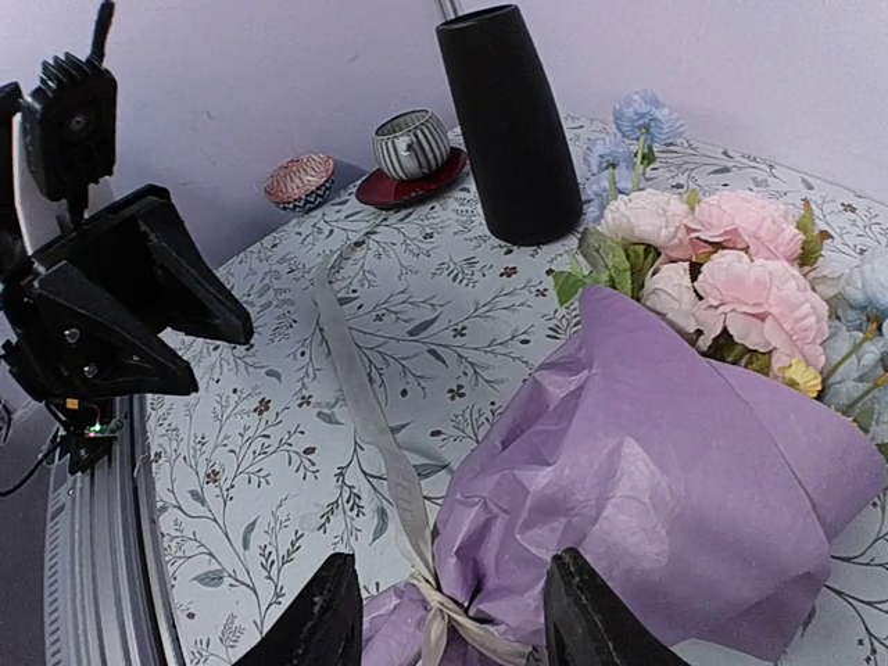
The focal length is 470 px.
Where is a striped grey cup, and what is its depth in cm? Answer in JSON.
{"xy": [411, 144], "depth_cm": 54.6}
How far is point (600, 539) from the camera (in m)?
0.146
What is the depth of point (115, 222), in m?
0.169
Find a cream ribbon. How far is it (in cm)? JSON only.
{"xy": [365, 410], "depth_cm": 35.2}
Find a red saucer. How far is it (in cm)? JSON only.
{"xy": [383, 193], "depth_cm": 60.3}
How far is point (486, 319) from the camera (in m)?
0.384
